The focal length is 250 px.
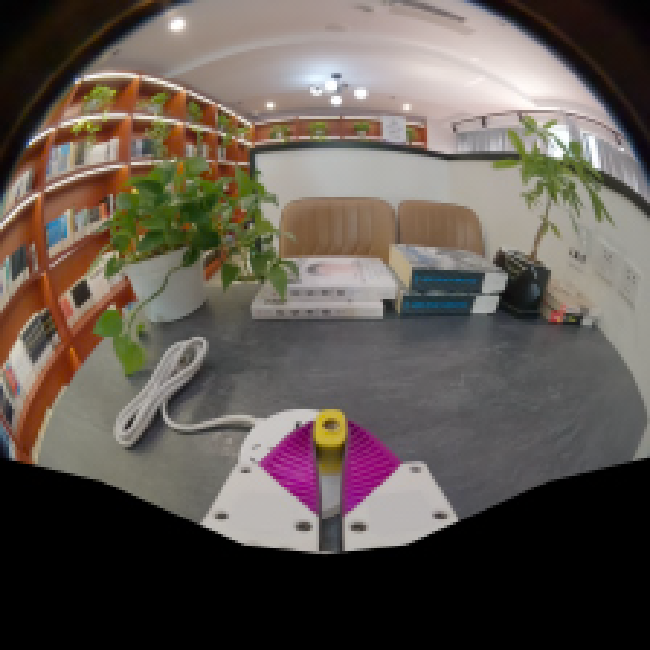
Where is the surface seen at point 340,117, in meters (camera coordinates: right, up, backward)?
(0.268, 3.594, -3.294)

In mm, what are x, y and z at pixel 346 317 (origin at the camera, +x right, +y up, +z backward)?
(33, 10, -401)

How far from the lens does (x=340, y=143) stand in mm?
1123

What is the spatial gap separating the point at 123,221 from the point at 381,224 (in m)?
0.770

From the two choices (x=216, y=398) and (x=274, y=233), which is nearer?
(x=216, y=398)

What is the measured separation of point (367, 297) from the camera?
1.314ft

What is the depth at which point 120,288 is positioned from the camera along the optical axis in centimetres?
127.2

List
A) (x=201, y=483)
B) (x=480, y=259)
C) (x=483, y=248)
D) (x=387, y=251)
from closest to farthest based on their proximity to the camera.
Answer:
1. (x=201, y=483)
2. (x=480, y=259)
3. (x=387, y=251)
4. (x=483, y=248)

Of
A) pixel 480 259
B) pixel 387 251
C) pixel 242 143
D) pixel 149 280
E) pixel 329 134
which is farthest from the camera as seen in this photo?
pixel 329 134

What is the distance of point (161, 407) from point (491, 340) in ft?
1.565

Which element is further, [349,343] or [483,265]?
[483,265]

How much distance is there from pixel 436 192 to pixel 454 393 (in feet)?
4.517

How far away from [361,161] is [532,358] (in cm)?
129.5

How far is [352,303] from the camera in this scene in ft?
1.310

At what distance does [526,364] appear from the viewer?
0.287 m

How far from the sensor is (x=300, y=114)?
3270 mm

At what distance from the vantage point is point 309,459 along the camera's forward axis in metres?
0.102

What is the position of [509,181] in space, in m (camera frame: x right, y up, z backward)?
(0.769, 0.598, -0.708)

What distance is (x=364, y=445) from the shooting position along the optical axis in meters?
0.115

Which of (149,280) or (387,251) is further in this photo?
(387,251)

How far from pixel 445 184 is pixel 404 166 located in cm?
26.8

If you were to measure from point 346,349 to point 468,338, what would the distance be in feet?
0.640

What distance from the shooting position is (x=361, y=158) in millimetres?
1162
